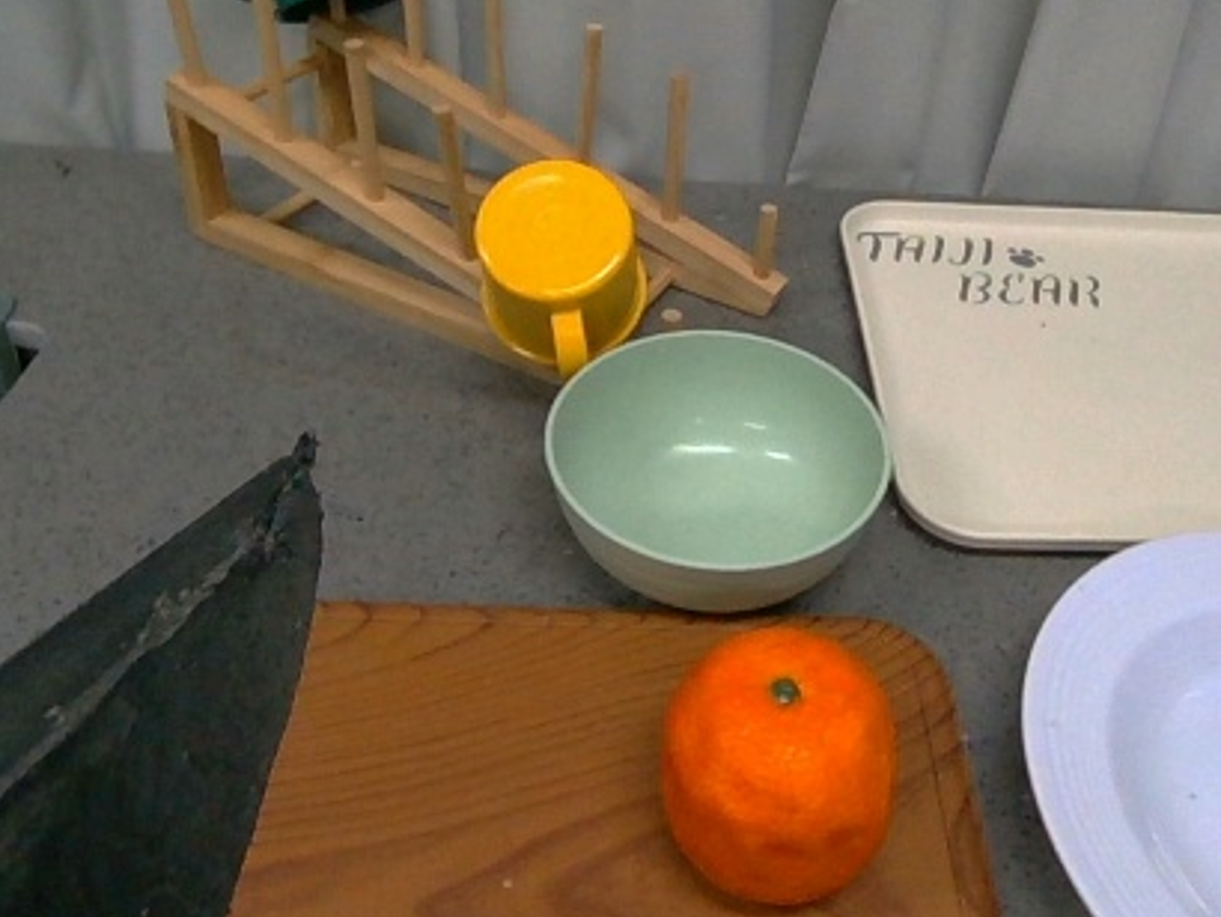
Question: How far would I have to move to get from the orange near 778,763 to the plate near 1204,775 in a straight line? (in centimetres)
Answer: 18.1cm

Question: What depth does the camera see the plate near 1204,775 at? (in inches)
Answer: About 16.3in.

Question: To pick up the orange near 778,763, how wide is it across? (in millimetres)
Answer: About 68mm.

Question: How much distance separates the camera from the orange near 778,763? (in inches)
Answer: Its depth is about 13.0in.

